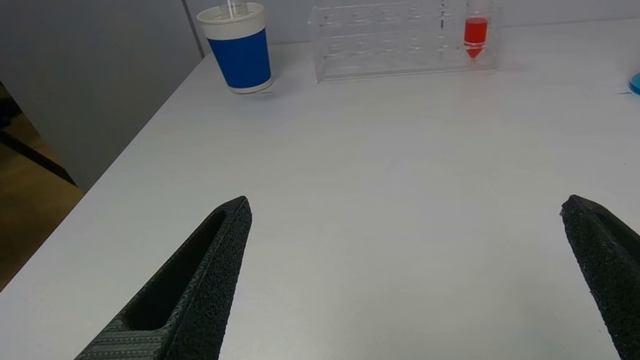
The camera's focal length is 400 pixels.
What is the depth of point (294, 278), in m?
0.277
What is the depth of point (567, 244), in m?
0.283
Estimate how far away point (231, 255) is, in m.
0.104
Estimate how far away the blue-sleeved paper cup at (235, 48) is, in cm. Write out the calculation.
Real span ≈ 6.6 cm
Edge pixels: (212, 51), (267, 45)
Span in pixels = √((267 − 212)² + (51 − 45)²) = 55 px
Distance = focal length × real span / span in pixels = 400 × 6.6 / 55 = 48.0 cm
